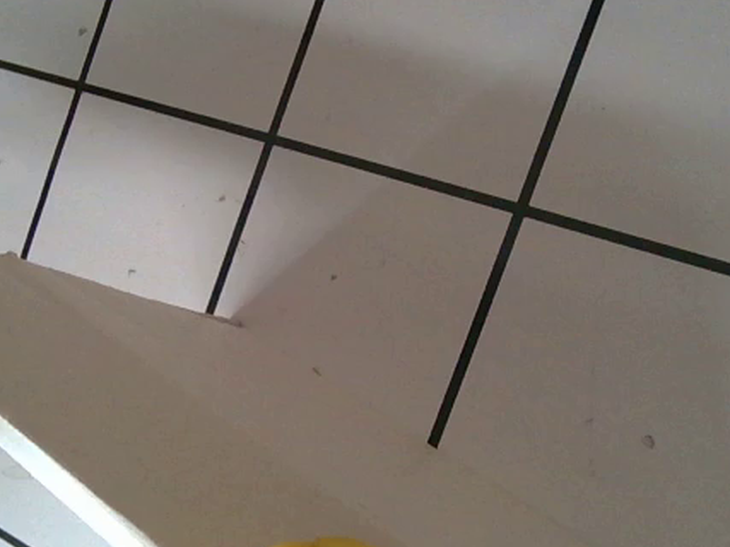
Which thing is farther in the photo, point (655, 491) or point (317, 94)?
point (317, 94)

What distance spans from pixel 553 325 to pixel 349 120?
0.347 ft

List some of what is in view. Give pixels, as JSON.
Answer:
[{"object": "broad top panel", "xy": [267, 457]}]

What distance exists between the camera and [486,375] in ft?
0.768

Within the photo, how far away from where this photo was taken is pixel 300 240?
259mm

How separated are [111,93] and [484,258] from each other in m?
0.177

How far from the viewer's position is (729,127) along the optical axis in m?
0.226

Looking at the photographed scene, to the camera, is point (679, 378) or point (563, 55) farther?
point (563, 55)

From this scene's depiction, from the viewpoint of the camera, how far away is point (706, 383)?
217 millimetres

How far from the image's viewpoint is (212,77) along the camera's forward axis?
0.917ft

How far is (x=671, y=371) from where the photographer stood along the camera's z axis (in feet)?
0.721

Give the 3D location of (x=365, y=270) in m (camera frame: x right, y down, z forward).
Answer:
(0.000, -0.001, 0.251)

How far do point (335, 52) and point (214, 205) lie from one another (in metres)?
0.076

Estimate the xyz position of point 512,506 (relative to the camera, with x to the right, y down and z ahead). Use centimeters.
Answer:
(4.7, 7.5, 21.6)

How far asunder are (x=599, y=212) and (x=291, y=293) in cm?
11.1

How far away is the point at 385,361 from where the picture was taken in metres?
0.244

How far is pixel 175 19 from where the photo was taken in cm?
28.8
